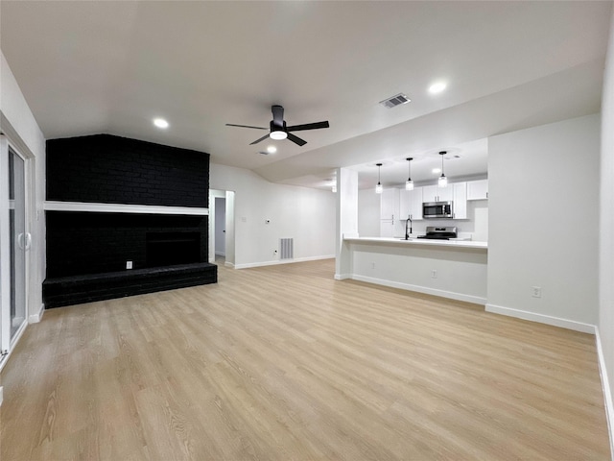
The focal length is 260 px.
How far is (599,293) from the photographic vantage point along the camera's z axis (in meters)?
2.70

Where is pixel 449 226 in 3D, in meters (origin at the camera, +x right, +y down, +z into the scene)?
(3.97, -0.12, 7.20)

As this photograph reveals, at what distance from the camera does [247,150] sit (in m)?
5.15

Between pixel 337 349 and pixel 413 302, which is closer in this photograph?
pixel 337 349

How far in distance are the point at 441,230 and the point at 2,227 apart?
8.16 metres

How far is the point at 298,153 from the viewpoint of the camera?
521cm

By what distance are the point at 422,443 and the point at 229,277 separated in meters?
5.18

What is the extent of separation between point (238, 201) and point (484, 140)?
18.2 feet

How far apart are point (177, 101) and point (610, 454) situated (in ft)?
14.8

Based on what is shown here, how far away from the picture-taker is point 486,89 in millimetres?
2604

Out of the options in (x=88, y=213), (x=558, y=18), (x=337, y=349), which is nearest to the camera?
(x=558, y=18)

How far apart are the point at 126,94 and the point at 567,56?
4216mm

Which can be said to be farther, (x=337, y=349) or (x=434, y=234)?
(x=434, y=234)

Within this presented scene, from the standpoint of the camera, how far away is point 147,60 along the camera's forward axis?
90.0 inches

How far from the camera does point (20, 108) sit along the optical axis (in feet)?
8.23

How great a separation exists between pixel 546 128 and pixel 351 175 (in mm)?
3392

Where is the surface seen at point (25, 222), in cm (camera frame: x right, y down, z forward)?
(-336, -10, 308)

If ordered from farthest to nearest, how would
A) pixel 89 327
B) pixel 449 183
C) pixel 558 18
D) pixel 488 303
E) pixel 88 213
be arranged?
pixel 449 183, pixel 88 213, pixel 488 303, pixel 89 327, pixel 558 18

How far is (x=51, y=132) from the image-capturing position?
3.72 meters

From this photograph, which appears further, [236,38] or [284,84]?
[284,84]

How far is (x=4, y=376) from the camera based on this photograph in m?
2.09

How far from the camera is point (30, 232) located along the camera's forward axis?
3174 mm

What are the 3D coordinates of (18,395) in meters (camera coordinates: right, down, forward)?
(-2.07, 1.18, 1.86)
